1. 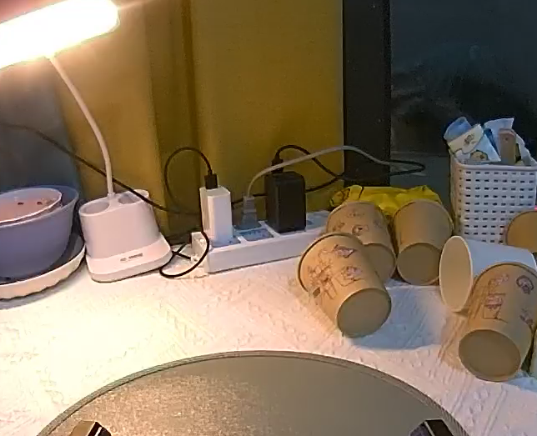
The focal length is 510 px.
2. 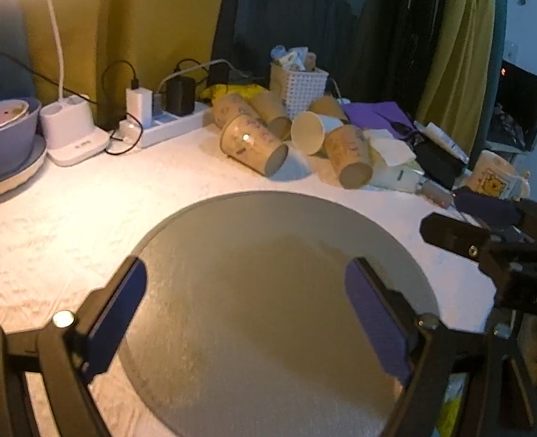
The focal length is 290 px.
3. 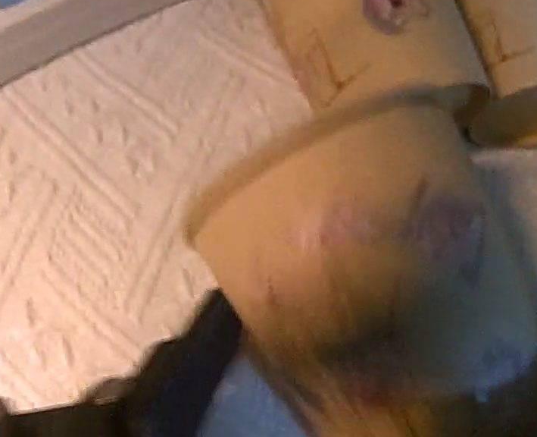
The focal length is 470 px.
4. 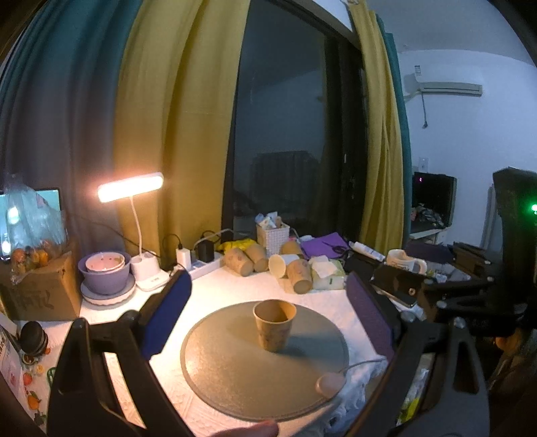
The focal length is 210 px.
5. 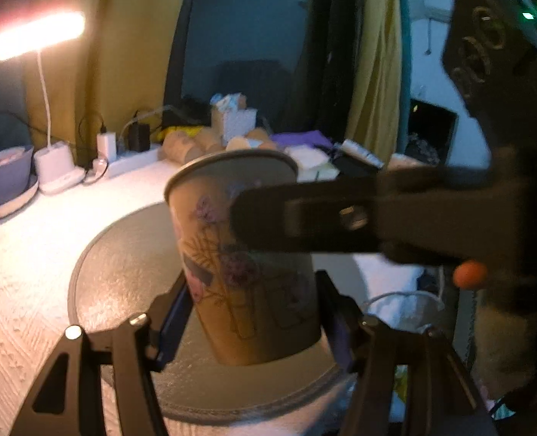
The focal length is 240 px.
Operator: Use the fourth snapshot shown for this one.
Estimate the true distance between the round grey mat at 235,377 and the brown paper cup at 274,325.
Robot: 11.5 centimeters
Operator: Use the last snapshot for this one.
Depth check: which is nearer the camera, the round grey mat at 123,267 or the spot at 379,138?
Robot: the round grey mat at 123,267
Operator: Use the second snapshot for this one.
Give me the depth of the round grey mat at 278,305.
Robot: 24.2 centimeters
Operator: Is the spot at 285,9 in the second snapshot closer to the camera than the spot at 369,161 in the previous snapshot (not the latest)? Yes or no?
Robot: yes
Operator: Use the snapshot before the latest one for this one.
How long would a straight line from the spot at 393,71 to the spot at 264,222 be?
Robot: 141.9 centimeters
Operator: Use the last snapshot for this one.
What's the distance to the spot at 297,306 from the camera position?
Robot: 8.3 centimeters
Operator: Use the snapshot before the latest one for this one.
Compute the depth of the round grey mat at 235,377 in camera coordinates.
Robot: 25.6 centimeters
